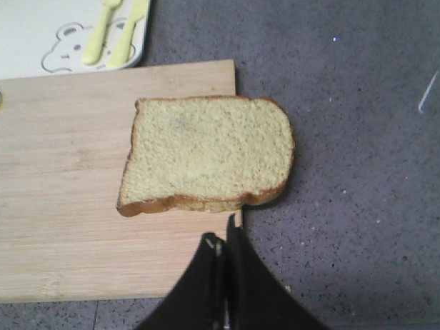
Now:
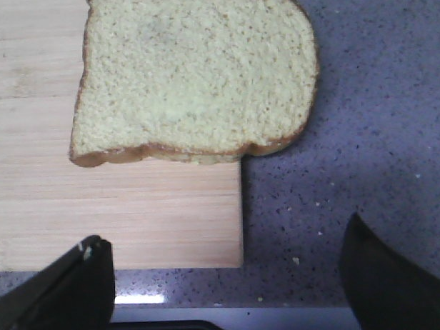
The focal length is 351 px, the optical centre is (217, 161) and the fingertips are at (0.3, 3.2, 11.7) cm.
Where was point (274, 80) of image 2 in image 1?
[263, 151]
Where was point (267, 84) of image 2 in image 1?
[258, 154]
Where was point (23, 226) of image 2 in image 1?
[75, 262]
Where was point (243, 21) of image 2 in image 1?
[241, 115]
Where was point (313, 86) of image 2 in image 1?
[290, 155]
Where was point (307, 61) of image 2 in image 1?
[286, 139]
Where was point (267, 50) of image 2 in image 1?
[258, 133]
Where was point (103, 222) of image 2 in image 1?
[137, 257]
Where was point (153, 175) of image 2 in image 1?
[176, 221]
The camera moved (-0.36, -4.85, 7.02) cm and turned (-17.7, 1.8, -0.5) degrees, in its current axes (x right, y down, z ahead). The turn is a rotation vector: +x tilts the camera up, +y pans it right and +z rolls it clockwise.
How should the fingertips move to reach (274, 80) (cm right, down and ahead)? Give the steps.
Same point in image 1: (263, 151)
Lens distortion: small
Corrected for the turn = (263, 151) rotated by (17.7, -1.8, 0.5) degrees = (255, 39)
Parallax in y = 39 - 80 = -41 px
Pixels from centre = 39 - 161 = -122 px
Depth = (focal length * move down - pixels from centre * move ahead) / parallax = (351 * (-4.85) - (-122) * 7.02) / (-41) = (-1702.35 - (-856.44)) / (-41) = -845.91 / (-41) = 20.6 cm
Right of the camera = (x - centre x) * depth / focal length = (274 - 217) * 20.6 / 351 = 3.3 cm
Down from the camera = (y - centre y) * depth / focal length = (80 - 161) * 20.6 / 351 = -4.8 cm
Offset = (right, down, depth) - fingertips = (3.3, -4.8, 20.6) - (0.3, 3.2, 11.7) = (3.0, -8.0, 8.9) cm
If I closed now, would that point be between the fingertips? no
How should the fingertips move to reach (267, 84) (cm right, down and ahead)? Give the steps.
Same point in image 1: (258, 154)
Lens distortion: small
Corrected for the turn = (258, 154) rotated by (17.7, -1.8, 0.5) degrees = (249, 42)
Parallax in y = 42 - 84 = -42 px
Pixels from centre = 42 - 161 = -119 px
Depth = (focal length * move down - pixels from centre * move ahead) / parallax = (351 * (-4.85) - (-119) * 7.02) / (-42) = (-1702.35 - (-835.38)) / (-42) = -866.97 / (-42) = 20.6 cm
Right of the camera = (x - centre x) * depth / focal length = (267 - 217) * 20.6 / 351 = 2.9 cm
Down from the camera = (y - centre y) * depth / focal length = (84 - 161) * 20.6 / 351 = -4.5 cm
Offset = (right, down, depth) - fingertips = (2.9, -4.5, 20.6) - (0.3, 3.2, 11.7) = (2.6, -7.7, 8.9) cm
If I closed now, would that point be between the fingertips? no
